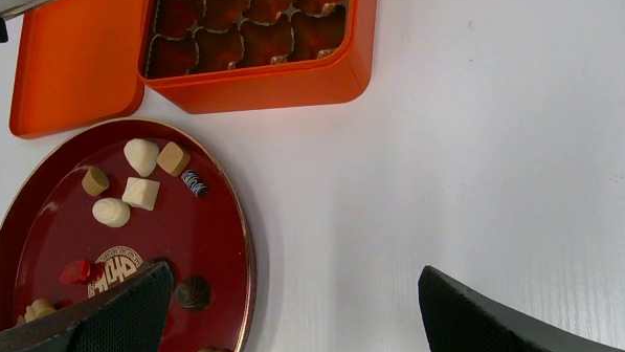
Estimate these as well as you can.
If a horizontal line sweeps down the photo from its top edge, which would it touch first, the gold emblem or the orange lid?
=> The orange lid.
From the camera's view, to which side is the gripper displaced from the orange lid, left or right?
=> Right.
